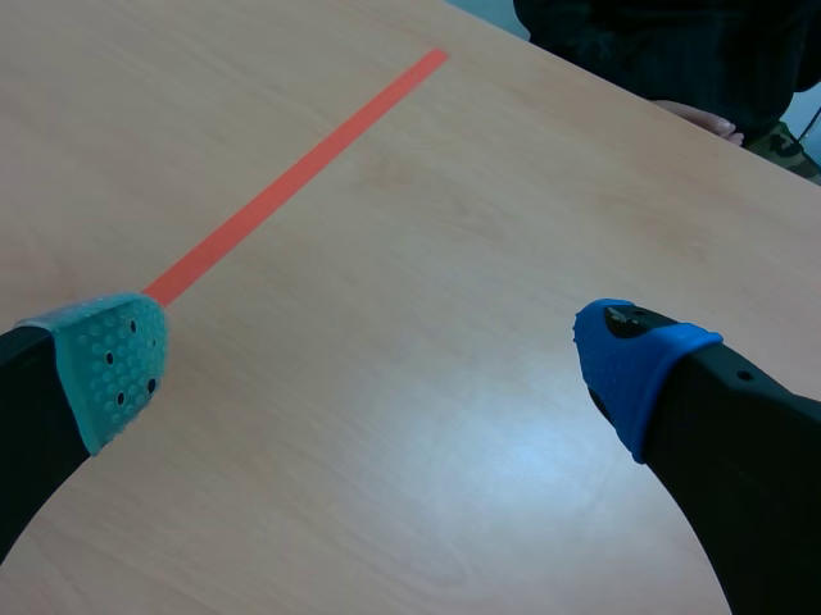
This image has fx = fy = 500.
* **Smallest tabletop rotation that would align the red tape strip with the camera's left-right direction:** 59 degrees
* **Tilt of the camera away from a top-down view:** 33 degrees
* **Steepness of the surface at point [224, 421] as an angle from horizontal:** 0 degrees
